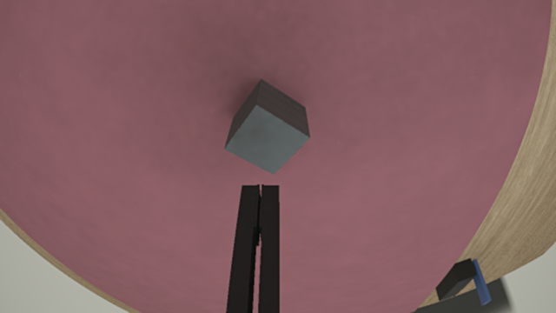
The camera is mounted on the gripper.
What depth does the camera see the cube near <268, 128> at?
about 6.3 inches
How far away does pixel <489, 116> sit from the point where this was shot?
about 7.6 inches
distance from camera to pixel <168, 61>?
about 6.7 inches
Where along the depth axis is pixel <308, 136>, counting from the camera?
about 6.5 inches
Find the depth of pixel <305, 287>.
about 18.0 inches
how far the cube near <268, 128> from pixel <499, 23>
about 8.7 inches
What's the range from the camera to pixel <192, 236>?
about 13.0 inches
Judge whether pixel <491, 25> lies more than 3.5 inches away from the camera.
yep
